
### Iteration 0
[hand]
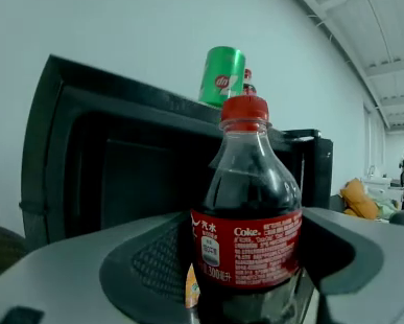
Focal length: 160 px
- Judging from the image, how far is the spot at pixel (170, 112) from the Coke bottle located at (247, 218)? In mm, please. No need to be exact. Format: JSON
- {"estimate_mm": 112}
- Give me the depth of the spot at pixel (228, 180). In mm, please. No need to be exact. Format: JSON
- {"estimate_mm": 70}

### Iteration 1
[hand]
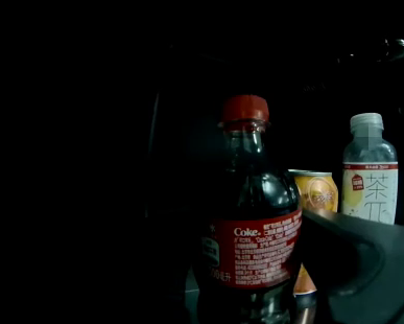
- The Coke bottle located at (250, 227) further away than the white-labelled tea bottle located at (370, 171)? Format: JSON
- {"estimate": false}
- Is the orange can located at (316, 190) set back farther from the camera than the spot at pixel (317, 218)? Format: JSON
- {"estimate": true}
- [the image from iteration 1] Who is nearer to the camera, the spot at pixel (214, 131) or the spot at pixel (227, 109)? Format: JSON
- {"estimate": "spot at pixel (227, 109)"}
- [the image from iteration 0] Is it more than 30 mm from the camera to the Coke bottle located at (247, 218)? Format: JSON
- {"estimate": true}
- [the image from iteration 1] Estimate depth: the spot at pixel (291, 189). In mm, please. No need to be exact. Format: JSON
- {"estimate_mm": 70}
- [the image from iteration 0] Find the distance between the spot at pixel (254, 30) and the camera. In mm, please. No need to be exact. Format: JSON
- {"estimate_mm": 796}
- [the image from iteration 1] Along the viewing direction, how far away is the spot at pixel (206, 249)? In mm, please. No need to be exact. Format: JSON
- {"estimate_mm": 77}
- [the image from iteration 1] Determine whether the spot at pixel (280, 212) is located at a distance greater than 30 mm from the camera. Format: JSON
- {"estimate": true}
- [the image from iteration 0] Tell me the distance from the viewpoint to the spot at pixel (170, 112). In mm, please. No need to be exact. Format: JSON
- {"estimate_mm": 139}
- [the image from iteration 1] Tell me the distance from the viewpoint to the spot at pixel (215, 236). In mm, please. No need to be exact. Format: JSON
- {"estimate_mm": 72}
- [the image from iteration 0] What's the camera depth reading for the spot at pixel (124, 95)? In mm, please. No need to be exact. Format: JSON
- {"estimate_mm": 119}
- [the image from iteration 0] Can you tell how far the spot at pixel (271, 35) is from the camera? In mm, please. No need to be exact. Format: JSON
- {"estimate_mm": 858}
